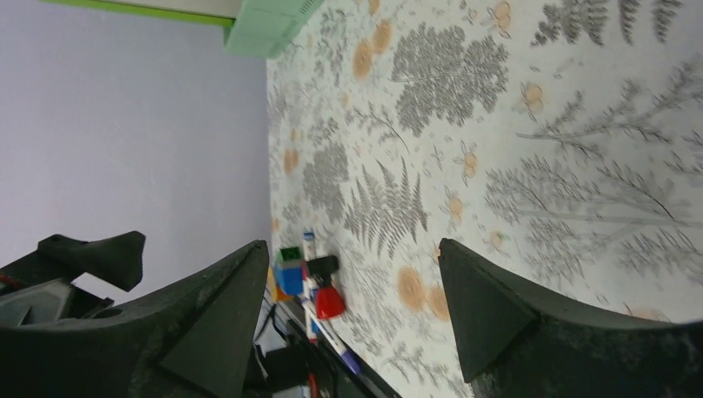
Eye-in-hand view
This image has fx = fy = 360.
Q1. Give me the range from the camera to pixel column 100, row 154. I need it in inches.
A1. roughly 25.9 inches

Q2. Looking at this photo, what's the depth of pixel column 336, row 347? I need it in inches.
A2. roughly 18.6 inches

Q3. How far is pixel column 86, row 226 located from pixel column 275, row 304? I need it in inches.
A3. roughly 15.0 inches

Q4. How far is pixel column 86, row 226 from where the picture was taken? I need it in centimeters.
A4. roughly 66.1 centimeters

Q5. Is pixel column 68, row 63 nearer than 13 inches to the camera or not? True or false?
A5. false

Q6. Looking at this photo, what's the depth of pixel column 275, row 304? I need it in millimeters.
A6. roughly 720 millimeters

